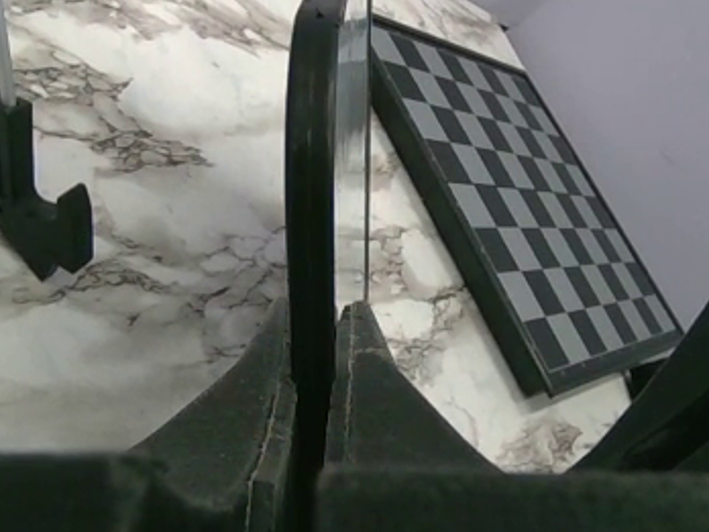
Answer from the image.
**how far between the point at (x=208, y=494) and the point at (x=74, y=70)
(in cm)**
About 34.3 centimetres.

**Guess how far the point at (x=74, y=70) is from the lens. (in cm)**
Its depth is about 36.7 centimetres.

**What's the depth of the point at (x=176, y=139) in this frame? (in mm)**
Roughly 394 millimetres from the viewpoint.

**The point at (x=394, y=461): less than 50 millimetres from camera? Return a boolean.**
false

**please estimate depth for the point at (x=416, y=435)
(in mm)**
Around 86 millimetres.

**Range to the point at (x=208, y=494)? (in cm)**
Around 6.5 centimetres.

